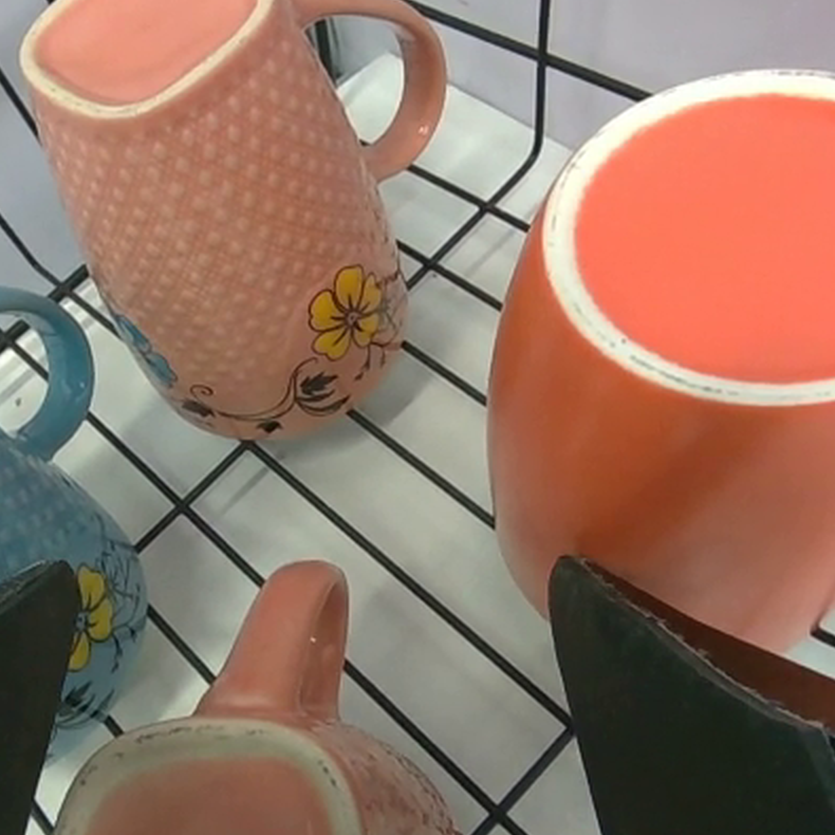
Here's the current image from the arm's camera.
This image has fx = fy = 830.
Which way must the camera pan, left or right, for the orange mug to arrive at the middle of the frame?
(A) right
(B) left
Answer:
(A)
Which direction would be a mistaken instruction for sliding from the orange mug over to the yellow flower at [347, 313] in this image, right or left?
(A) right
(B) left
Answer:
(A)
Of the orange mug and the yellow flower at [347, 313], is the yellow flower at [347, 313] the one that isn't nearer the camera?
(A) yes
(B) no
Answer:
(A)
